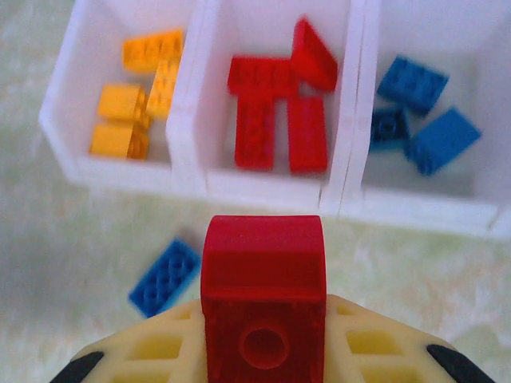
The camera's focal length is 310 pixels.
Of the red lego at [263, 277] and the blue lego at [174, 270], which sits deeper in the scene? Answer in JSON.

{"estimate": "blue lego"}

